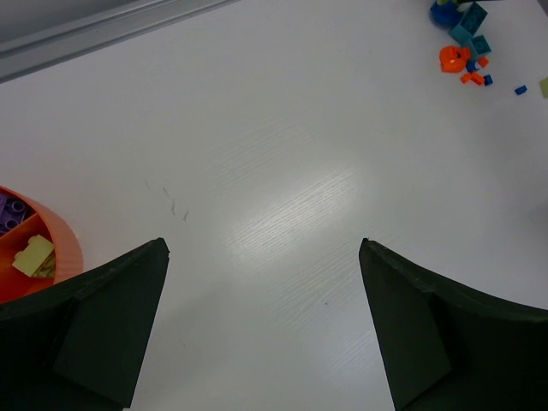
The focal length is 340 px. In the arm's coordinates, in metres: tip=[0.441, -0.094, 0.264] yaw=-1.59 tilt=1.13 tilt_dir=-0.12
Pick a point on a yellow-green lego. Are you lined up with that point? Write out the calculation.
Yellow-green lego: pixel (35, 261)
Where the gripper would land if lowered straight down: (226, 275)
Offset right in the picture ≈ -0.166 m
Offset up in the picture ≈ 0.008 m
Picture right, in the arm's axes = (cos(yaw), sin(yaw)) = (cos(-1.59), sin(-1.59)) = (-0.019, -1.000)
Picture up, in the arm's axes = (-sin(yaw), cos(yaw)) = (1.000, -0.019)
Move = offset right · picture right + offset up · picture up = -0.166 · (-0.019, -1.000) + 0.008 · (1.000, -0.019) = (0.011, 0.166) m
Target = tip + move = (0.441, -0.094) + (0.011, 0.166) = (0.452, 0.072) m
Length of the move = √(0.011² + 0.166²) = 0.166 m
Lined up (within 0.02 m)? 0.166 ≥ 0.02, so no
